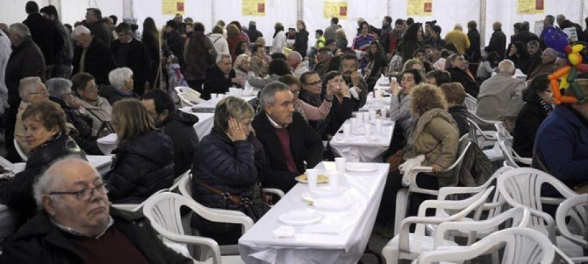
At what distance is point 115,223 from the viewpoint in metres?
2.89

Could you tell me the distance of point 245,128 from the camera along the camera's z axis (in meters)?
4.33

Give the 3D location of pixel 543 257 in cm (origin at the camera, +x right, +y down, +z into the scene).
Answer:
(93, 47, 274)

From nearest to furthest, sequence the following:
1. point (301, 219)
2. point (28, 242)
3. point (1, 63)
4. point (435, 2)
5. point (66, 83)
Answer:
point (28, 242) → point (301, 219) → point (66, 83) → point (1, 63) → point (435, 2)

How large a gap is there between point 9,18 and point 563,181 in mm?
11556

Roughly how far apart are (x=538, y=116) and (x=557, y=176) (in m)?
1.40

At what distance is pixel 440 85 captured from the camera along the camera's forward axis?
7211mm

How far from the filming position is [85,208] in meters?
2.70

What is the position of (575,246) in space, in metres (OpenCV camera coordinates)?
(1.53, 0.62, 4.01)

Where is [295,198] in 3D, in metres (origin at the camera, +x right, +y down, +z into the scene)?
(0.01, 0.36, 4.00)

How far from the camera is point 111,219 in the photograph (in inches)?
113

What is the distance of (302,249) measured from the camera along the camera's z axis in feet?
10.7

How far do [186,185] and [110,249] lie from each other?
145 cm

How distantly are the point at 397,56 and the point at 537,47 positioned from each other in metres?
2.27

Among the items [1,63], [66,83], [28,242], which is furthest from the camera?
[1,63]

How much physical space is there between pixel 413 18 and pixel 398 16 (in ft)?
1.26

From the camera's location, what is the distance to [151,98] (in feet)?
16.6

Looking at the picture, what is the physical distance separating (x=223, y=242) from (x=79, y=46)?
20.1 ft

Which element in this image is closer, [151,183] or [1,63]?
[151,183]

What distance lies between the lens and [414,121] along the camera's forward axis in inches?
250

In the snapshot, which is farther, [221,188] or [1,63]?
[1,63]

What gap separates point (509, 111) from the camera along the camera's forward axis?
297 inches

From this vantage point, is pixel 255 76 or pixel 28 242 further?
pixel 255 76
